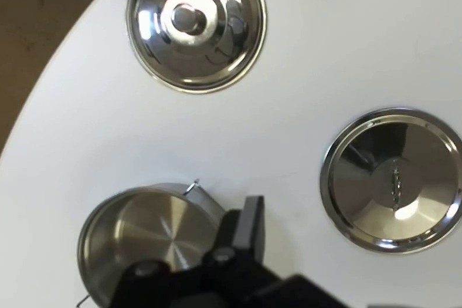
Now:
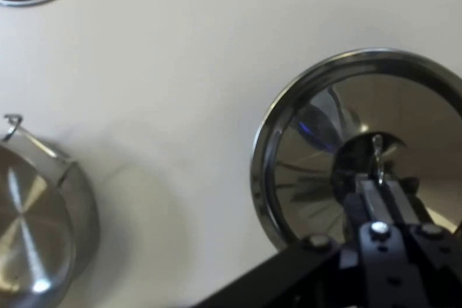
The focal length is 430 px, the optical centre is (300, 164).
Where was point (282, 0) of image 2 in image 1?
[384, 107]
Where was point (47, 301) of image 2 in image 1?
hidden
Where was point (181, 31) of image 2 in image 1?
[308, 122]
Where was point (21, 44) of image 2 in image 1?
[191, 121]
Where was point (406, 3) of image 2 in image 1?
out of view
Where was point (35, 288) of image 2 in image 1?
hidden
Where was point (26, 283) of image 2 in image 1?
hidden
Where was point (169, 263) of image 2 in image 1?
hidden
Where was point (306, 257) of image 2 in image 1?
on the gripper
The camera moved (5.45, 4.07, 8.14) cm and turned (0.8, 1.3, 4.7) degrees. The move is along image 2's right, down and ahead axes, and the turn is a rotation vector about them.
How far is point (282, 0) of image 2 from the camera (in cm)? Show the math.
Same point in image 1: (384, 107)
Lens distortion: small
With the camera's turn undone = (384, 107) rotated by (-0.8, -1.3, -4.7) degrees = (369, 107)
Shift in y = 107 − 0 = 107 px
Pixels from centre = 107 − 164 = -57 px
Depth = (focal length × move down − pixels from centre × move ahead) ÷ shift = (430 × 4.07 − (-57) × 8.14) ÷ 107 = (1750.1 − (-463.98)) ÷ 107 = 2214.08 ÷ 107 = 20.7 cm
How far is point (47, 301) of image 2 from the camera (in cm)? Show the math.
Same point in image 1: hidden, so can't triangulate
Depth ≈ 21.0 cm
